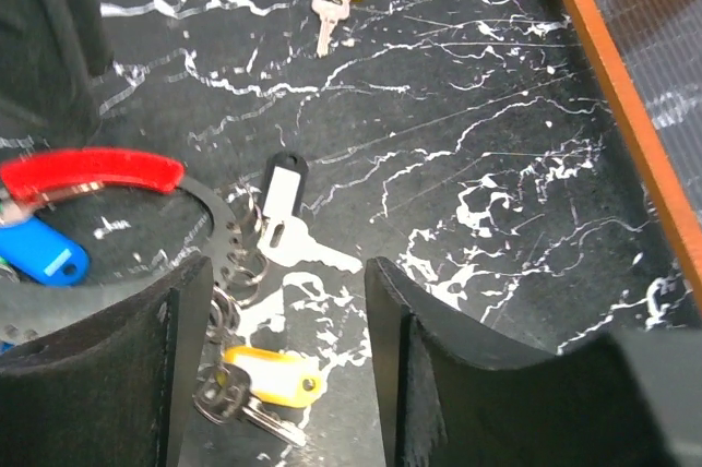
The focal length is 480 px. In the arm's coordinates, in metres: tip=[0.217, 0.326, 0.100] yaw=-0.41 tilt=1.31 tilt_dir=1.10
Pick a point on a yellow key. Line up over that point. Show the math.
Yellow key: pixel (285, 376)
Spot straight below the gripper: (249, 320)
Gap right in the picture ≈ 0.017 m
Gap up in the picture ≈ -0.025 m
Picture right, in the arm's axes = (cos(yaw), sin(yaw)) = (cos(-0.41), sin(-0.41)) = (0.917, -0.399)
Picture up, in the arm's axes = (-sin(yaw), cos(yaw)) = (0.399, 0.917)
Move = gap right × picture right + gap up × picture up = 0.017 × (0.917, -0.399) + (-0.025) × (0.399, 0.917) = (0.006, -0.030) m
Target = tip + move = (0.217, 0.326) + (0.006, -0.030) = (0.223, 0.296) m
Length of the move = √(0.006² + (-0.030)²) = 0.031 m
Already lined up (within 0.02 m)? 0.031 ≥ 0.02, so no
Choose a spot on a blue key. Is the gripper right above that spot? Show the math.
Blue key: pixel (48, 256)
Spot straight below the gripper: (249, 320)
Gap right in the picture ≈ -0.091 m
Gap up in the picture ≈ 0.023 m
Picture right, in the arm's axes = (cos(yaw), sin(yaw)) = (cos(-0.41), sin(-0.41)) = (0.917, -0.399)
Picture up, in the arm's axes = (-sin(yaw), cos(yaw)) = (0.399, 0.917)
Move = gap right × picture right + gap up × picture up = -0.091 × (0.917, -0.399) + 0.023 × (0.399, 0.917) = (-0.074, 0.057) m
Target = tip + move = (0.217, 0.326) + (-0.074, 0.057) = (0.143, 0.383) m
Length of the move = √((-0.074)² + 0.057²) = 0.093 m
Lined up (within 0.02 m)? 0.093 ≥ 0.02, so no
